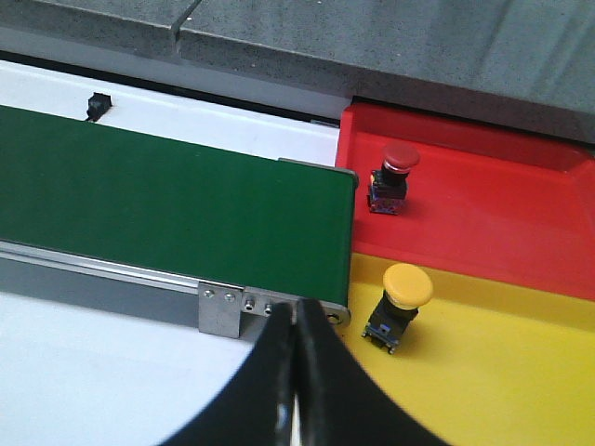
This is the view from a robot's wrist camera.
1. Checking: how far is the spot at column 226, row 218 from my camera right now in centimeters? Use a full sentence.
The spot at column 226, row 218 is at a depth of 37.5 centimeters.
2. Could you estimate how far the spot at column 40, row 320 is from the camera in centimeters? Use a full sentence.
Measured from the camera, the spot at column 40, row 320 is 37.0 centimeters away.
3. Distance of the spot at column 40, row 320 relative to the spot at column 393, row 308 in centimeters? Use a full sentence.
Measured point to point, the spot at column 393, row 308 and the spot at column 40, row 320 are 28.0 centimeters apart.
4. i need the depth for the spot at column 247, row 200
[centimeters] Use a full sentence.
From where the picture was taken, the spot at column 247, row 200 is about 39.4 centimeters away.
5. The spot at column 393, row 308 or the spot at column 211, row 17: which one is farther away from the camera? Use a full sentence.
Between the spot at column 211, row 17 and the spot at column 393, row 308, the one that lies farther from the camera is the spot at column 211, row 17.
6. Range to the spot at column 530, row 374 in centimeters? Use a full sentence.
Looking through the camera, the spot at column 530, row 374 is about 38.9 centimeters away.
7. What's the 3D distance the spot at column 353, row 295 to the spot at column 211, row 17 in centimeters? Use a full sentence.
The distance from the spot at column 353, row 295 to the spot at column 211, row 17 is 38.6 centimeters.
8. Has the spot at column 353, row 295 got more than 30 centimeters of space between it and the camera?
Yes.
